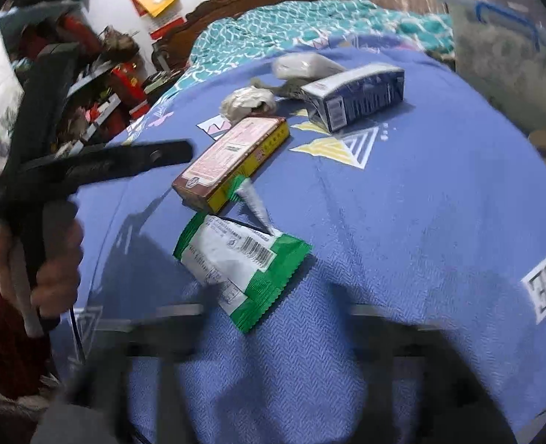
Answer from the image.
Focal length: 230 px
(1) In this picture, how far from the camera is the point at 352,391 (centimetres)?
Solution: Its depth is about 8.6 cm.
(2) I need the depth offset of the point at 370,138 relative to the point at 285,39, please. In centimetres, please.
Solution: Approximately -61.7 cm.
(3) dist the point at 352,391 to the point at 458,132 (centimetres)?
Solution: 24.4 cm
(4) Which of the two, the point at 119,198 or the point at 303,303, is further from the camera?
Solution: The point at 119,198 sits farther back.
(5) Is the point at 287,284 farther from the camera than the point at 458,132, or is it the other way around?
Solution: Looks like the point at 458,132.
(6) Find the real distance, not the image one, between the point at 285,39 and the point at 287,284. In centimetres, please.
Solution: Roughly 111.5 cm.
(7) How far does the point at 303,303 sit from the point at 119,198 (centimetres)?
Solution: About 29.3 cm apart.
